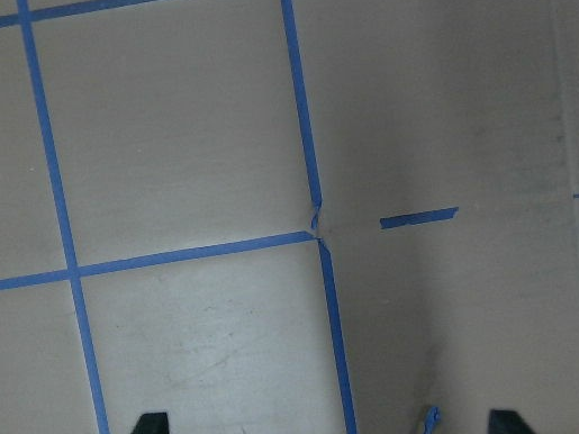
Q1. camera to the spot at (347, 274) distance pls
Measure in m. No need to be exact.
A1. About 0.50 meters.

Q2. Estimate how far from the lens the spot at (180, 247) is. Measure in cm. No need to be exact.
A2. 50 centimeters, roughly.

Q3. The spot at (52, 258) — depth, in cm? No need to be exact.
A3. Somewhere near 50 centimeters.

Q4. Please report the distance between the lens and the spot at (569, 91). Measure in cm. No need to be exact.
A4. 48 centimeters.

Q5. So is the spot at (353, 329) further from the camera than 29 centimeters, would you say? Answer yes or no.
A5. Yes

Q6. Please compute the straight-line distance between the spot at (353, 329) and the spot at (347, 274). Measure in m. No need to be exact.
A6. About 0.05 meters, straight-line.

